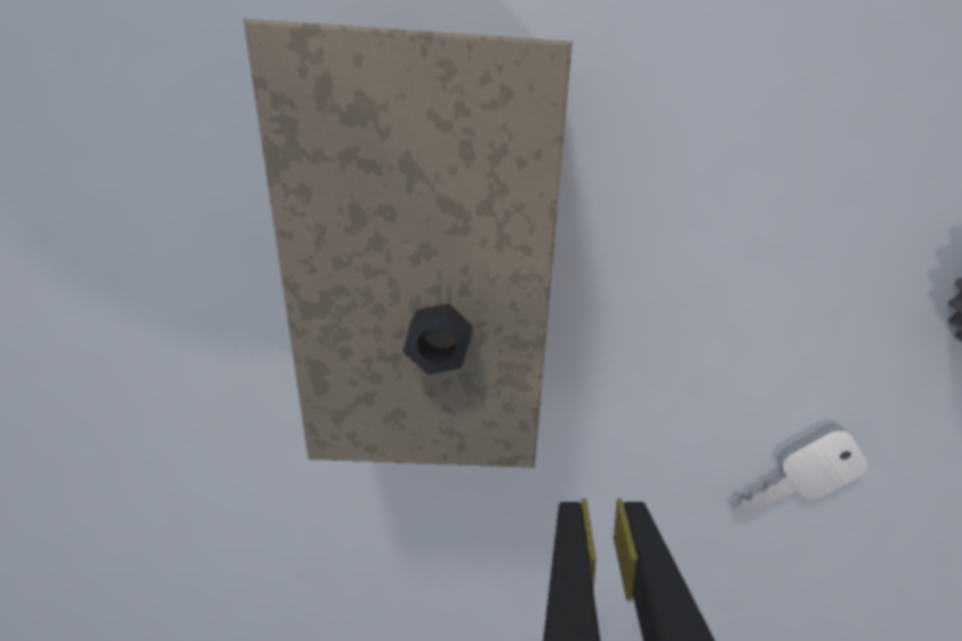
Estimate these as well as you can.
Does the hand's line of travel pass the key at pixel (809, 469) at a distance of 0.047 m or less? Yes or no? no
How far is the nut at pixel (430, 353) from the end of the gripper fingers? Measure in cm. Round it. about 6 cm
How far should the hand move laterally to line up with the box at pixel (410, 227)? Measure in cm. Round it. 4 cm to the left
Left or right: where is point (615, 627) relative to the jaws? right
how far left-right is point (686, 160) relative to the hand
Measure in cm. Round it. 2 cm to the right
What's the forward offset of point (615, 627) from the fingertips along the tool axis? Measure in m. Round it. about 0.04 m
